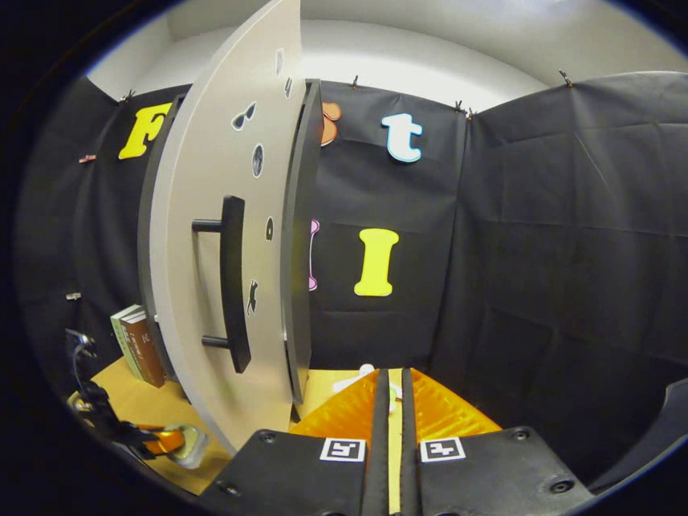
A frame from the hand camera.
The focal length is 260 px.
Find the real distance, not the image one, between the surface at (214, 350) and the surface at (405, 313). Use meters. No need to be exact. I get 1.00 m.
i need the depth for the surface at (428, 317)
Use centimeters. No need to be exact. Roughly 111 cm.
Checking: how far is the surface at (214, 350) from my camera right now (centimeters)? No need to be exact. I'd say 18 cm.
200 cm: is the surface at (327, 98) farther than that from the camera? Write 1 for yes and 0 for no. 0
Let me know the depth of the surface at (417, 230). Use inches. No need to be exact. Depth: 41 in.
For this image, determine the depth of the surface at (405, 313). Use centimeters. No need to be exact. It's 108 cm away.
